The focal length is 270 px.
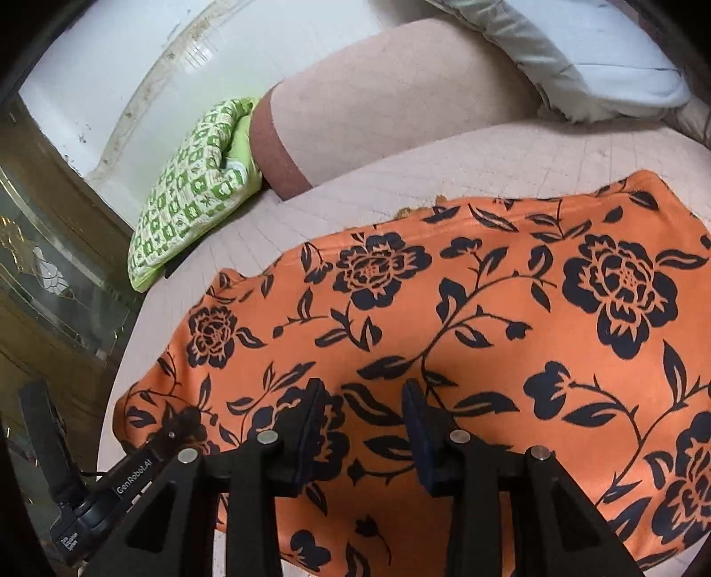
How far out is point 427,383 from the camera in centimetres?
14.2

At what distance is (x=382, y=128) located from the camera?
366mm

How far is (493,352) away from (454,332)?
0.03 m

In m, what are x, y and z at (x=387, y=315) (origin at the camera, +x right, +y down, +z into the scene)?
(0.018, 0.005, 0.181)

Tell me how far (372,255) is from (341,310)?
5.3cm

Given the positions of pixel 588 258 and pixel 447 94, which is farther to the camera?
pixel 447 94

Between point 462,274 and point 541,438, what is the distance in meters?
0.11

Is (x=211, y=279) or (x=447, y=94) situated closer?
(x=447, y=94)

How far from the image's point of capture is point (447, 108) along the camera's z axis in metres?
0.32

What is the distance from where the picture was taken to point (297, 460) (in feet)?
0.23

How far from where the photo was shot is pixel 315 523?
116mm

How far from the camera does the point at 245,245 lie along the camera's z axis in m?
0.42

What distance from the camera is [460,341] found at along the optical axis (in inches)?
5.71

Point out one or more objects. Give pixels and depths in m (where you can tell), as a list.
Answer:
- garment [466,320]: 0.149 m
- glass-fronted wooden cabinet [40,284]

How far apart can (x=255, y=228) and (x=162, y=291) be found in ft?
1.04

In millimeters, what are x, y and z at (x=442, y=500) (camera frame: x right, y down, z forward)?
(40, 93, 104)

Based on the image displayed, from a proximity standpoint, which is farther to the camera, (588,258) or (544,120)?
(544,120)

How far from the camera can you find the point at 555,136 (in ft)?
0.74
